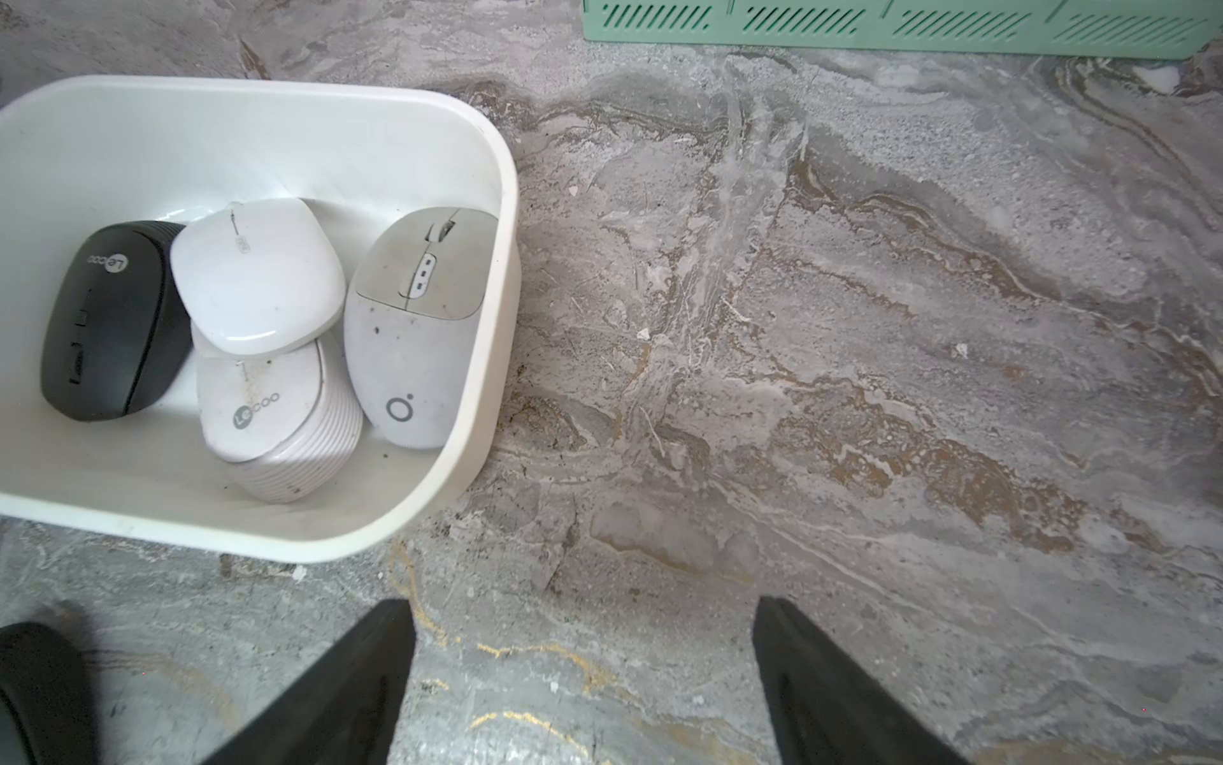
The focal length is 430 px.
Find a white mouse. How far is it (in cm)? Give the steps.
Position in the image: (418, 285)
Edge pixels: (385, 436), (434, 208)
Span in the image = sqrt((434 - 385)**2 + (436 - 208)**2) = 233 px
Actual span ~ 10.0 cm
Depth = focal length * actual span / span in the image = 430 * 10.0 / 233 = 18.5 cm
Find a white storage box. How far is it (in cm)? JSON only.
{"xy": [116, 150], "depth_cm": 20.6}
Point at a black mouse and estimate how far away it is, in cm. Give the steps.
Position in the image: (116, 346)
Edge pixels: (116, 224), (116, 417)
Span in the image = 417 - 224 = 193 px
Actual span ~ 8.7 cm
Depth = focal length * actual span / span in the image = 430 * 8.7 / 193 = 19.4 cm
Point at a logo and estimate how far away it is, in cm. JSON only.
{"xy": [116, 261], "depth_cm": 19.8}
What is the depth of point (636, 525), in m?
0.184
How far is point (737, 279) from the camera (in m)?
0.212
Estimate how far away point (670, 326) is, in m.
0.208
